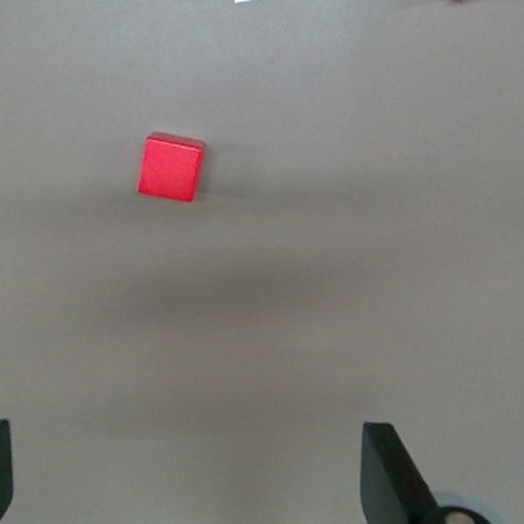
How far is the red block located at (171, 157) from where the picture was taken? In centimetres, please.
About 50.3cm from the camera.

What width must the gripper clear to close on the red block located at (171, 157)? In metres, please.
About 0.049m, judging by the image.

